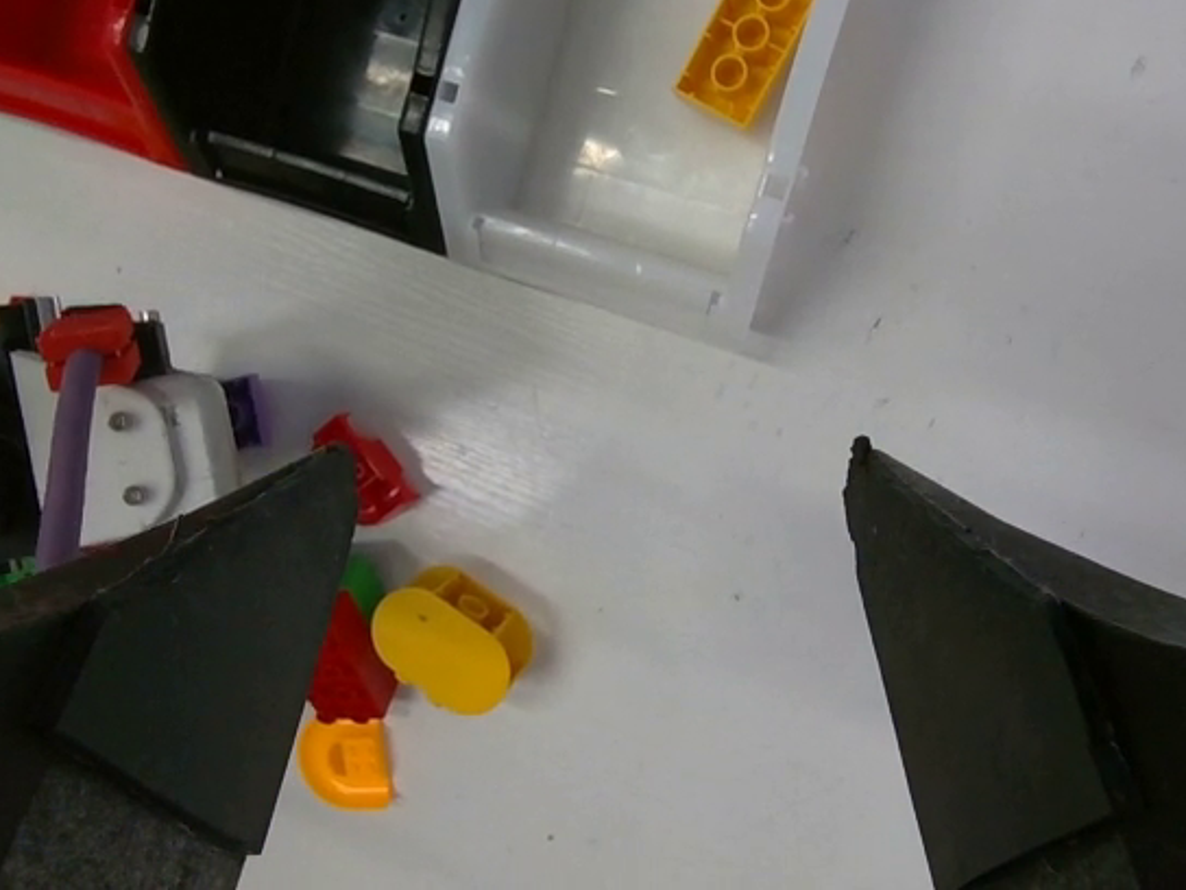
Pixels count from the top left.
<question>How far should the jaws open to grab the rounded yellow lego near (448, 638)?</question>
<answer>roughly 0.062 meters</answer>
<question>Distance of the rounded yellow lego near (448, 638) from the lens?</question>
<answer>Close to 0.345 meters.</answer>
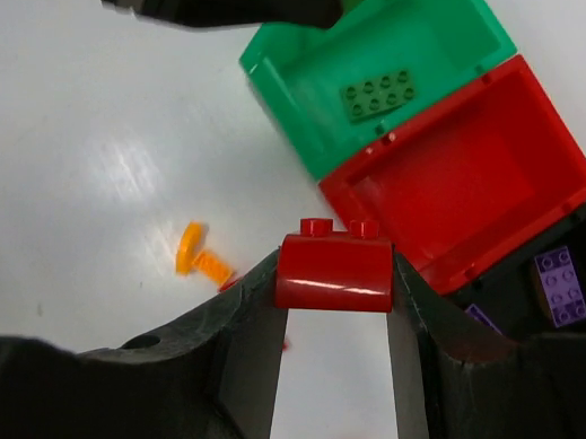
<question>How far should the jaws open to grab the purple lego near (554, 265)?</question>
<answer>roughly 0.032 meters</answer>
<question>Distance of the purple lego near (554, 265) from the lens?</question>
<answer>Close to 0.381 meters.</answer>
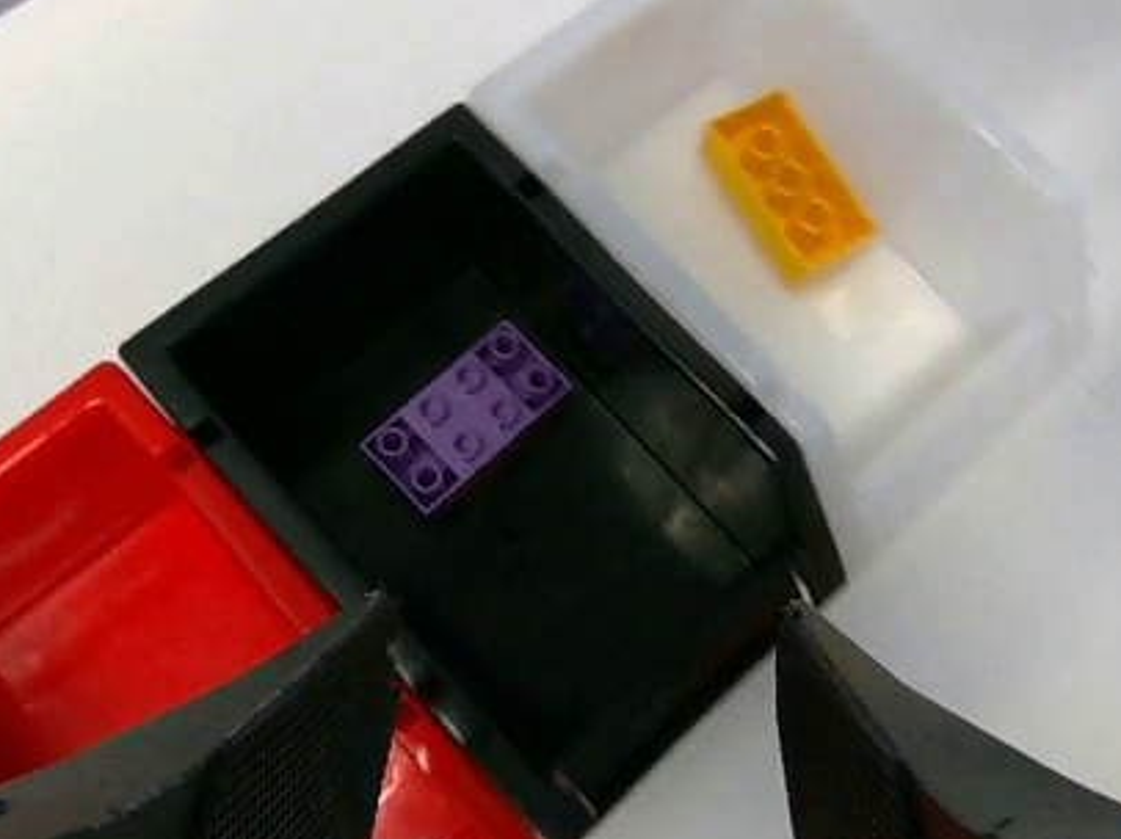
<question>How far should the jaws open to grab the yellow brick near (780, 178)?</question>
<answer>roughly 0.036 meters</answer>
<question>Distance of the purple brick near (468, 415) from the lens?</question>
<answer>Close to 0.347 meters.</answer>
